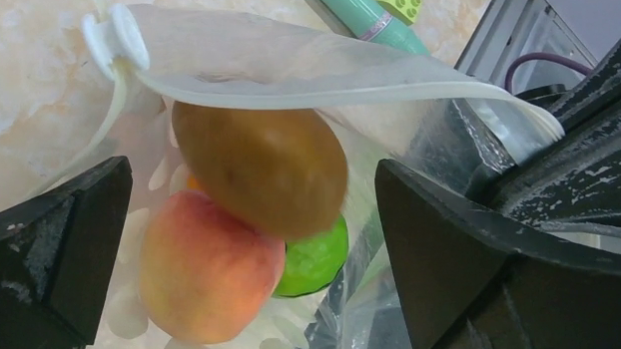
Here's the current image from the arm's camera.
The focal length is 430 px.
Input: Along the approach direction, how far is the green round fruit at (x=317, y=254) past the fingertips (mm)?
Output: About 25 millimeters.
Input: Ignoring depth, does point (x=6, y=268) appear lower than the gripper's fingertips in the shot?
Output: Yes.
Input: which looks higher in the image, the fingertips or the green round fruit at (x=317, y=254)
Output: The fingertips.
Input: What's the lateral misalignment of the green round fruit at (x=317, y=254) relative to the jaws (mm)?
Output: Right 42 millimeters.
